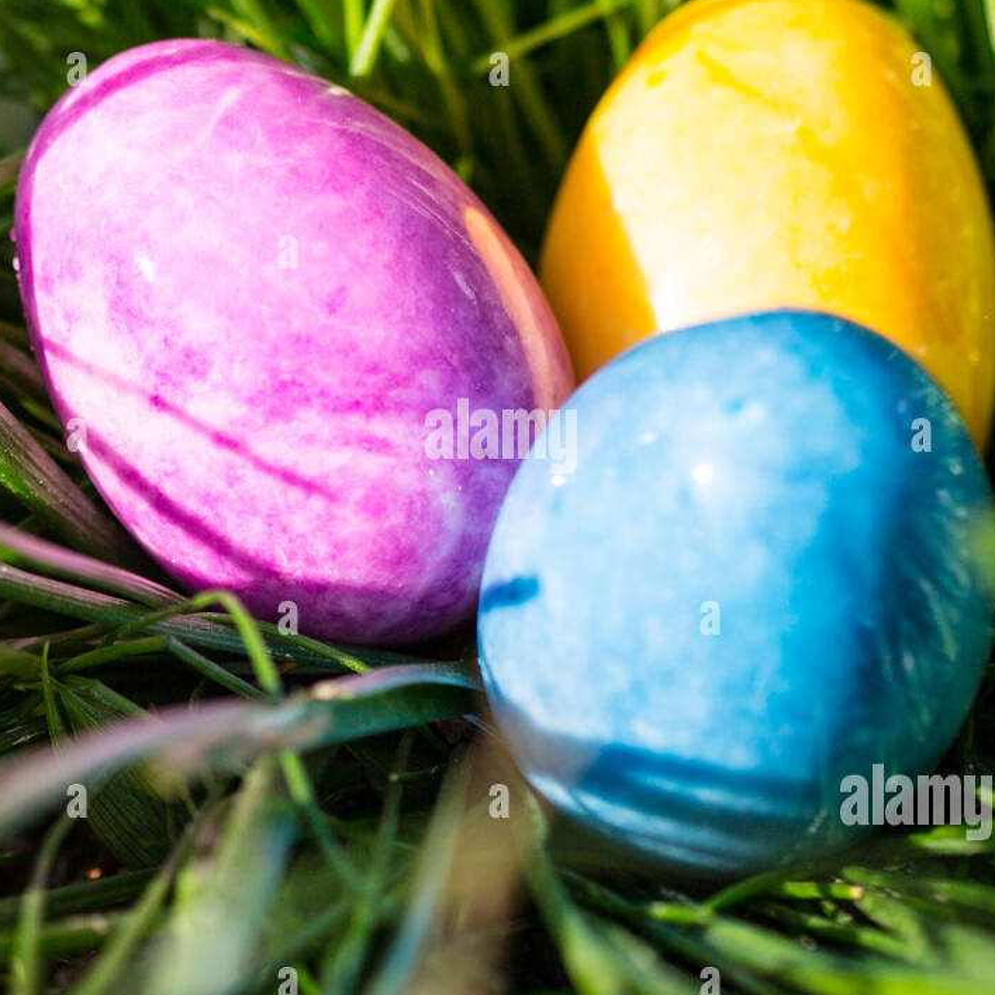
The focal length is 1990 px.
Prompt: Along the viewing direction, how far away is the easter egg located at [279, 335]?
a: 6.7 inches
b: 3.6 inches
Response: a: 6.7 inches

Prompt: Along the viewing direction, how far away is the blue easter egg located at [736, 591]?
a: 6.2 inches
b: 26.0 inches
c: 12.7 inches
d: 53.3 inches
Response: a: 6.2 inches

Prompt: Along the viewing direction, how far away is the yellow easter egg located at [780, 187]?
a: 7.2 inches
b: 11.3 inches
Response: a: 7.2 inches

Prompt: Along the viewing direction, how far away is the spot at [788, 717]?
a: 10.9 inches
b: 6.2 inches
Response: b: 6.2 inches

